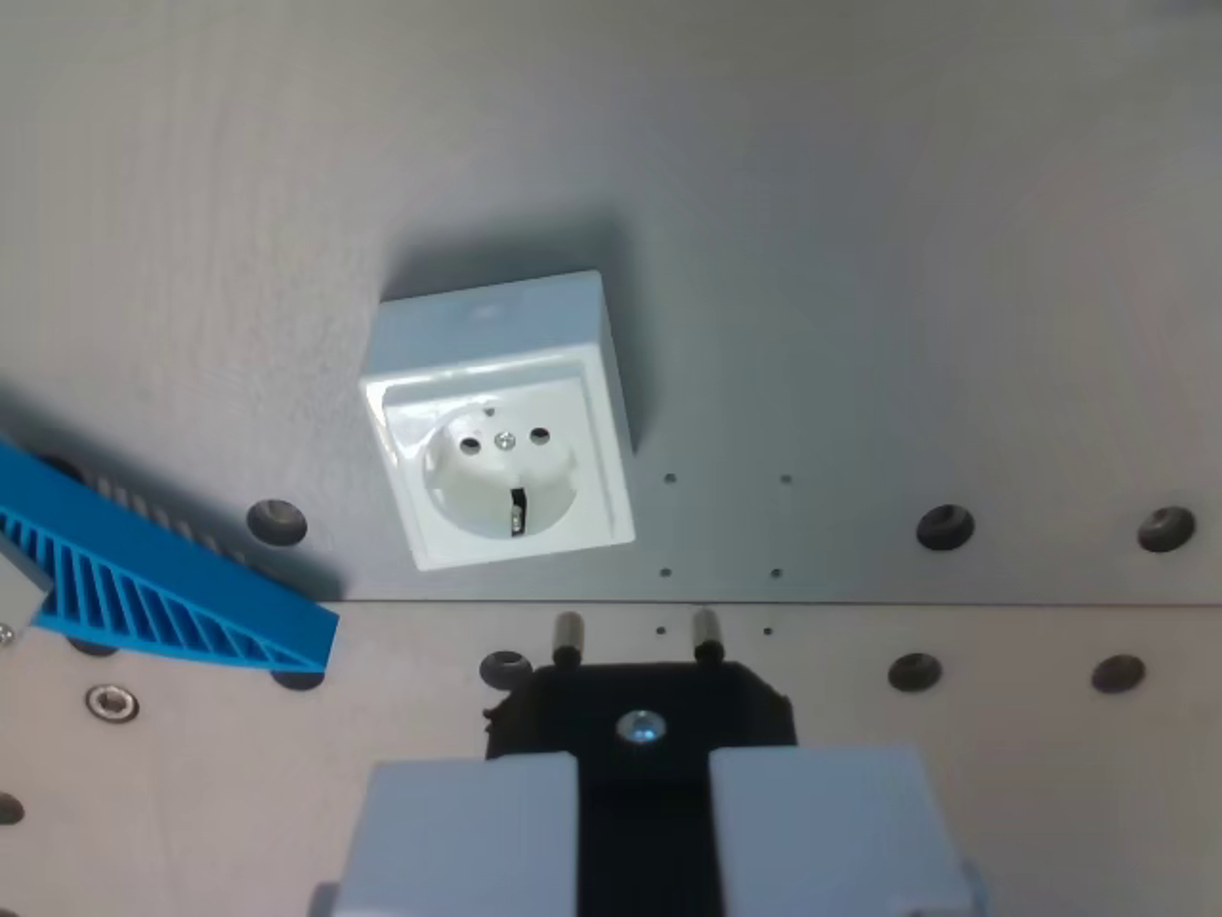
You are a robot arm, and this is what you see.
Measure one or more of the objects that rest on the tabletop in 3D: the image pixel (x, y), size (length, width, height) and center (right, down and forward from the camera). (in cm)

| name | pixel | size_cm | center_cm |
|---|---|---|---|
| white power socket | [497, 411] | [6.0, 5.6, 4.8] | [-2.6, -1.2, 30.0] |

